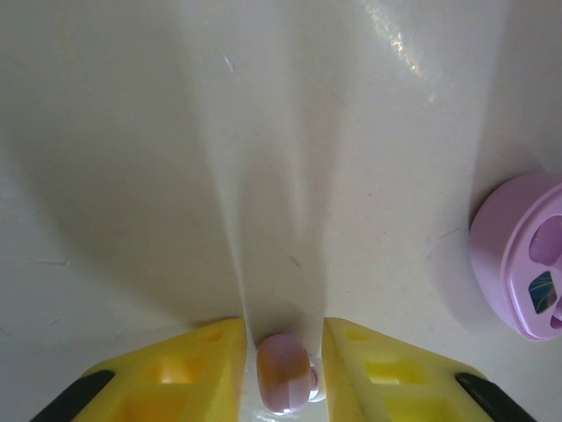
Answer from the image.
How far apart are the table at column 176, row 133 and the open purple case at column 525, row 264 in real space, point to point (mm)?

98 mm.

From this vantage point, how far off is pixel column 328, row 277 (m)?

0.097 m.

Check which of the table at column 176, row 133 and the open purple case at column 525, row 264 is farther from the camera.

The open purple case.

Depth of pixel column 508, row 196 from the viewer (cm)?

9.8 cm.

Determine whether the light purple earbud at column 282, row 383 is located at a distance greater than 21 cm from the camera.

No.

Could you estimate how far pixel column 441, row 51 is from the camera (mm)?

83 mm.

